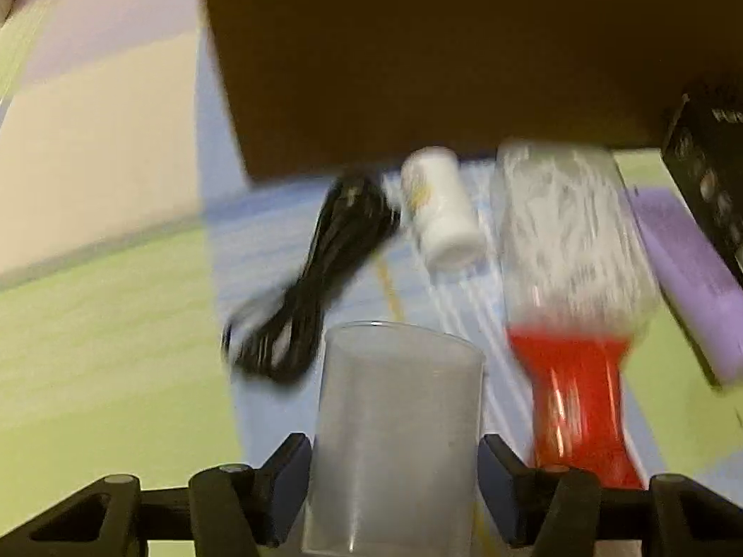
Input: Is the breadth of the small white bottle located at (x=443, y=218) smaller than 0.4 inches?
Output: no
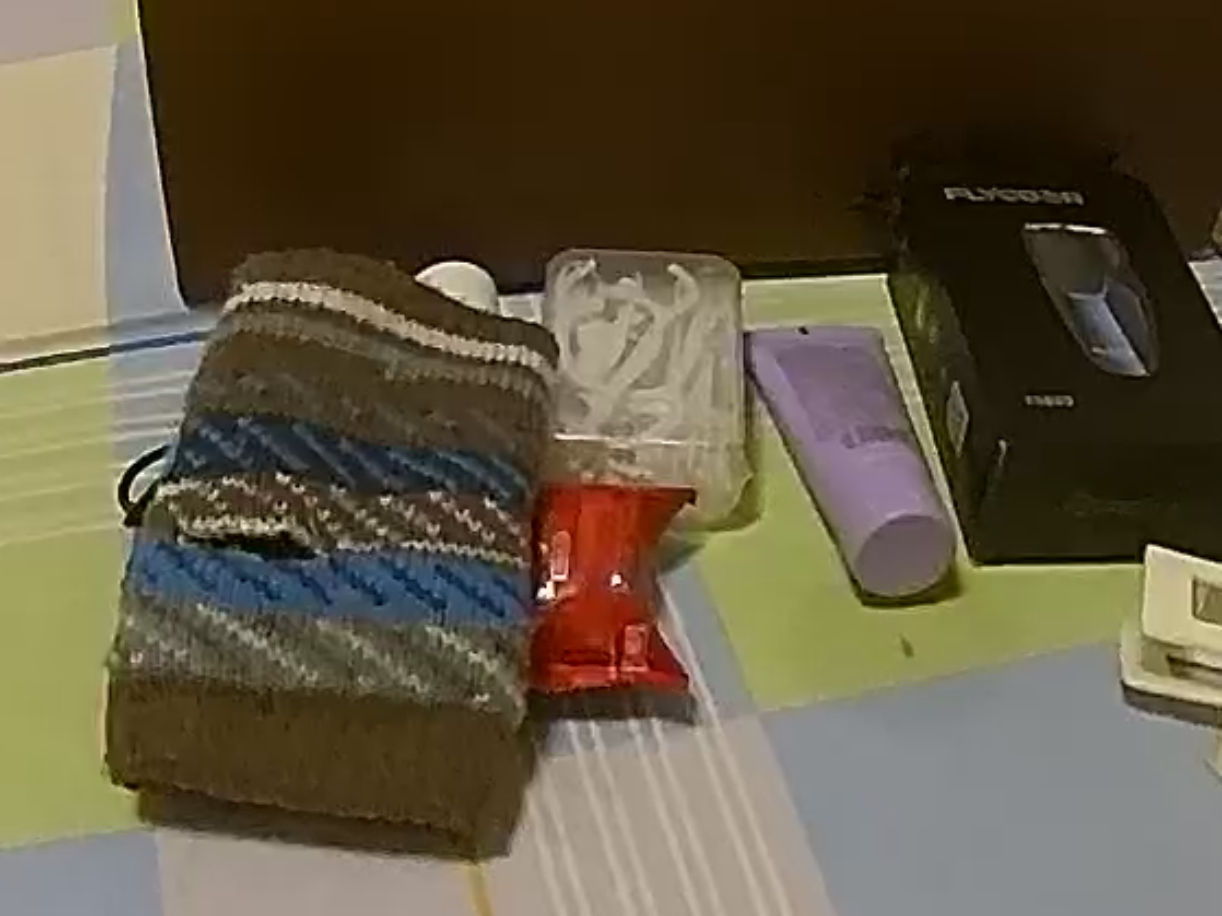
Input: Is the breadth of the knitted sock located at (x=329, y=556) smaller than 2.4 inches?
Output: no
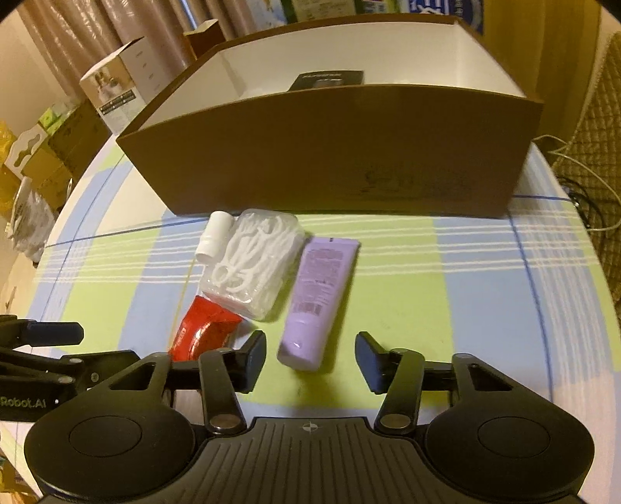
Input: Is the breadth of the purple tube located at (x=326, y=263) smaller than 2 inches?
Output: yes
